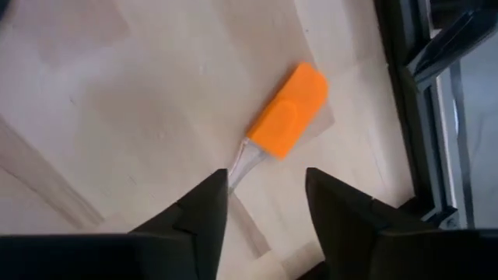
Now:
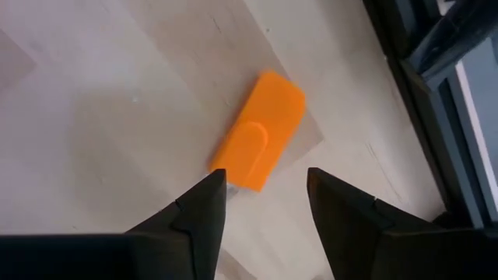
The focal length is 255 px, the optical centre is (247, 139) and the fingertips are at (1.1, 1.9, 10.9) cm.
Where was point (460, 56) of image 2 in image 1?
[441, 70]
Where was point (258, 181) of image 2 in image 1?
[283, 151]
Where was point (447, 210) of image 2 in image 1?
[416, 195]
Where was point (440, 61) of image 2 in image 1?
[428, 71]
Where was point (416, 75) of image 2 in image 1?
[410, 78]
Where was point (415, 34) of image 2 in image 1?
[413, 49]
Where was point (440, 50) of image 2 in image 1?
[429, 62]
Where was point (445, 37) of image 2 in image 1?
[433, 54]
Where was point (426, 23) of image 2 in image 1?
[421, 42]
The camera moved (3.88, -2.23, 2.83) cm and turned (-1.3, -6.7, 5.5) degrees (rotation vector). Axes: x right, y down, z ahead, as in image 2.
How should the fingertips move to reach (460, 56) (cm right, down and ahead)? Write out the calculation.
In image 1: (441, 70)
Lens distortion: small
Corrected for the turn = (441, 70) rotated by (1.3, 6.7, -5.5) degrees = (486, 34)
Parallax in x = 486 - 460 = 26 px
Pixels from centre = 486 - 247 = 239 px
Depth = (focal length * move right - pixels from centre * move ahead) / parallax = (255 * 3.88 - 239 * 2.83) / 26 = (989.4 - 676.37) / 26 = 313.03 / 26 = 12.0 cm
Right of the camera ≈ 10.2 cm
Down from the camera ≈ -4.0 cm
From the fingertips = (right, down, depth) - fingertips = (10.2, -4.0, 12.0) - (1.1, 1.9, 10.9) = (9.1, -5.9, 1.1) cm
Between the fingers? no
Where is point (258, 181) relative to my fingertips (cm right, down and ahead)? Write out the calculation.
In image 1: (283, 151)
Lens distortion: small
Corrected for the turn = (283, 151) rotated by (1.3, 6.7, -5.5) degrees = (315, 140)
Parallax in x = 315 - 258 = 57 px
Pixels from centre = 315 - 247 = 68 px
Depth = (focal length * move right - pixels from centre * move ahead) / parallax = (255 * 3.88 - 68 * 2.83) / 57 = (989.4 - 192.44) / 57 = 796.96 / 57 = 14.0 cm
Right of the camera = (x - centre x) * depth / focal length = (258 - 247) * 14.0 / 255 = 0.6 cm
Down from the camera = (y - centre y) * depth / focal length = (181 - 139) * 14.0 / 255 = 2.3 cm
From the fingertips = (right, down, depth) - fingertips = (0.6, 2.3, 14.0) - (1.1, 1.9, 10.9) = (-0.5, 0.4, 3.1) cm
Between the fingers? no
